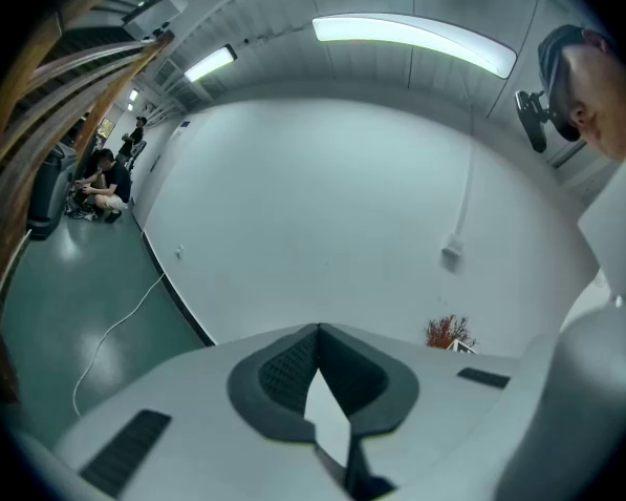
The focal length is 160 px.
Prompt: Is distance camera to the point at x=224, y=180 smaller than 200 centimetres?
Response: yes

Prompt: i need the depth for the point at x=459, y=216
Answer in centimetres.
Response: 62.4 centimetres

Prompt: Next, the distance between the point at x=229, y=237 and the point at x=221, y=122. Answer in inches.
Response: 59.7 inches

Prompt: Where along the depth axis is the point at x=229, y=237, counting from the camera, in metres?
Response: 1.000 metres

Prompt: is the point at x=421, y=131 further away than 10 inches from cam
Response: yes

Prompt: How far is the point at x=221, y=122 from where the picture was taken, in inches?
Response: 53.9 inches

